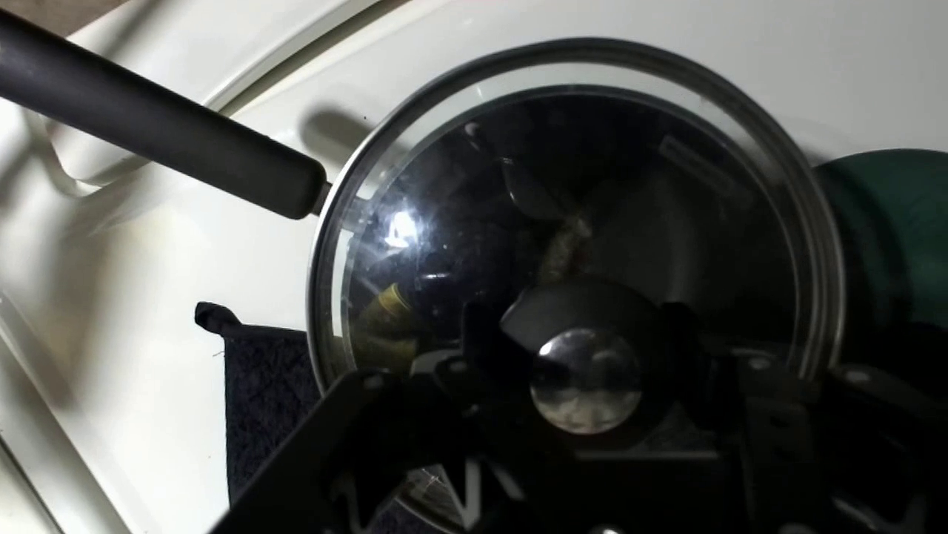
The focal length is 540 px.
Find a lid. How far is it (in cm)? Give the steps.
Location: (581, 160)
Endpoints: (323, 215), (825, 205)
Apparent size = sqrt((825 - 323)**2 + (215 - 205)**2) = 502 px
True size ~ 17.5 cm
Depth = focal length * true size / apparent size = 540 * 17.5 / 502 = 18.8 cm
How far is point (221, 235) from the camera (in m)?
0.348
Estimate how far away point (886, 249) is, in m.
0.319
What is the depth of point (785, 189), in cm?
18.6
